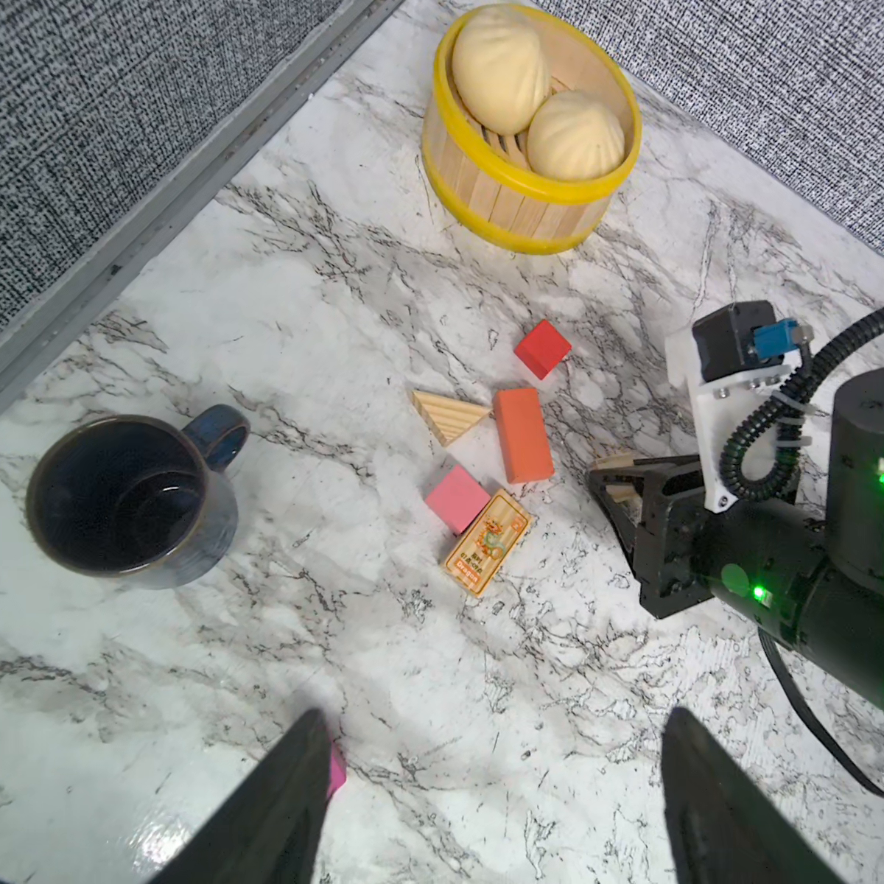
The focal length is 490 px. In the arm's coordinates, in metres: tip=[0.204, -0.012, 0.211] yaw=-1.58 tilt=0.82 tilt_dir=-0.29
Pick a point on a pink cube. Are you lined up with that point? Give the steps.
Pink cube: at (456, 502)
Spot straight below the gripper: (385, 663)
Error right in the image ≈ 0.037 m
Error up in the image ≈ 0.088 m
Image right, in the arm's axes = (cos(yaw), sin(yaw)) = (cos(-1.58), sin(-1.58)) = (-0.009, -1.000)
Image up, in the arm's axes = (-sin(yaw), cos(yaw)) = (1.000, -0.009)
Move = error right × image right + error up × image up = 0.037 × (-0.009, -1.000) + 0.088 × (1.000, -0.009) = (0.088, -0.038) m
Target = tip + move = (0.204, -0.012) + (0.088, -0.038) = (0.292, -0.050) m
Length of the move = √(0.088² + (-0.038)²) = 0.096 m
Lined up (within 0.02 m)? 0.096 ≥ 0.02, so no
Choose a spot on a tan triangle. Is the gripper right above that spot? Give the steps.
Tan triangle: at (451, 415)
Spot straight below the gripper: (385, 663)
Error right in the image ≈ 0.034 m
Error up in the image ≈ 0.142 m
Image right, in the arm's axes = (cos(yaw), sin(yaw)) = (cos(-1.58), sin(-1.58)) = (-0.009, -1.000)
Image up, in the arm's axes = (-sin(yaw), cos(yaw)) = (1.000, -0.009)
Move = error right × image right + error up × image up = 0.034 × (-0.009, -1.000) + 0.142 × (1.000, -0.009) = (0.142, -0.035) m
Target = tip + move = (0.204, -0.012) + (0.142, -0.035) = (0.346, -0.047) m
Length of the move = √(0.142² + (-0.035)²) = 0.146 m
Lined up (within 0.02 m)? 0.146 ≥ 0.02, so no
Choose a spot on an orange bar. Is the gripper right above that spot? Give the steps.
Orange bar: at (515, 403)
Spot straight below the gripper: (385, 663)
Error right in the image ≈ 0.078 m
Error up in the image ≈ 0.155 m
Image right, in the arm's axes = (cos(yaw), sin(yaw)) = (cos(-1.58), sin(-1.58)) = (-0.009, -1.000)
Image up, in the arm's axes = (-sin(yaw), cos(yaw)) = (1.000, -0.009)
Move = error right × image right + error up × image up = 0.078 × (-0.009, -1.000) + 0.155 × (1.000, -0.009) = (0.154, -0.079) m
Target = tip + move = (0.204, -0.012) + (0.154, -0.079) = (0.358, -0.091) m
Length of the move = √(0.154² + (-0.079)²) = 0.173 m
Lined up (within 0.02 m)? 0.173 ≥ 0.02, so no
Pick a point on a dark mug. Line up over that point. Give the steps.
Dark mug: at (132, 504)
Spot straight below the gripper: (385, 663)
Error right in the image ≈ -0.136 m
Error up in the image ≈ 0.076 m
Image right, in the arm's axes = (cos(yaw), sin(yaw)) = (cos(-1.58), sin(-1.58)) = (-0.009, -1.000)
Image up, in the arm's axes = (-sin(yaw), cos(yaw)) = (1.000, -0.009)
Move = error right × image right + error up × image up = -0.136 × (-0.009, -1.000) + 0.076 × (1.000, -0.009) = (0.077, 0.135) m
Target = tip + move = (0.204, -0.012) + (0.077, 0.135) = (0.281, 0.123) m
Length of the move = √(0.077² + 0.135²) = 0.155 m
Lined up to begin with (within 0.02 m)? 0.155 ≥ 0.02, so no
